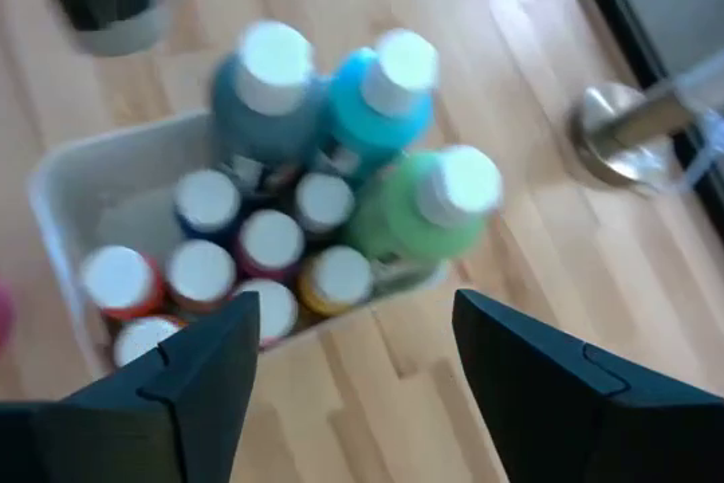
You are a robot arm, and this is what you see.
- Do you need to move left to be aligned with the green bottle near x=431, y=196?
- nope
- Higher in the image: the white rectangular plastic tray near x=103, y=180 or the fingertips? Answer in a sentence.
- In the image, the white rectangular plastic tray near x=103, y=180 appears higher than the fingertips.
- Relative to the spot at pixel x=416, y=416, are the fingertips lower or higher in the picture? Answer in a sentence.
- The fingertips are higher in the picture.
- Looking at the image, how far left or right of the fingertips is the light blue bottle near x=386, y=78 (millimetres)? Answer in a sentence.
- The lateral offset of the light blue bottle near x=386, y=78 from the gripper fingertips is 13 mm to the right.
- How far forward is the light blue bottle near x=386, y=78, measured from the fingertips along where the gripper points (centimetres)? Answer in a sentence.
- Along the gripper's pointing direction, the light blue bottle near x=386, y=78 lies ahead of the fingertips by 8.7 cm.
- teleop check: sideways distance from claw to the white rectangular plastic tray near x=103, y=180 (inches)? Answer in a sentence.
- The arm's lateral step to align the jaws with the white rectangular plastic tray near x=103, y=180 is 5.7 in to the left.
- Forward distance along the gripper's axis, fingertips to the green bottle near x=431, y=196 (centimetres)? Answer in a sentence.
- In the gripper's forward direction, the gap from the tips to the green bottle near x=431, y=196 measures 7.1 cm.
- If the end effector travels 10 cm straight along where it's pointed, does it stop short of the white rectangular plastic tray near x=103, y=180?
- yep
